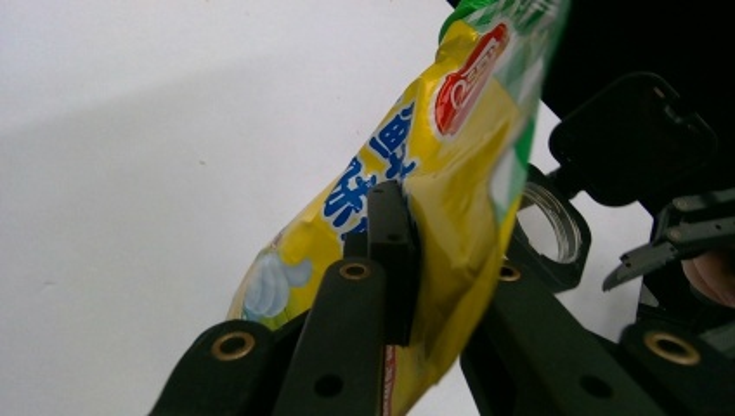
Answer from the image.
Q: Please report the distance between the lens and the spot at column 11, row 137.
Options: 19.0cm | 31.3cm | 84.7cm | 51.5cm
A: 19.0cm
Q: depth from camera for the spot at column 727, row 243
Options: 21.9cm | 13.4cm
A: 21.9cm
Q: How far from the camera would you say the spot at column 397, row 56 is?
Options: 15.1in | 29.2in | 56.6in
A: 15.1in
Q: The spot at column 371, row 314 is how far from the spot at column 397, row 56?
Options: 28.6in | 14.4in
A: 14.4in
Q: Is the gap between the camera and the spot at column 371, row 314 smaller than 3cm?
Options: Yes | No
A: No
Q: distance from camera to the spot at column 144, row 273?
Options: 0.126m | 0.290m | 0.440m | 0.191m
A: 0.191m
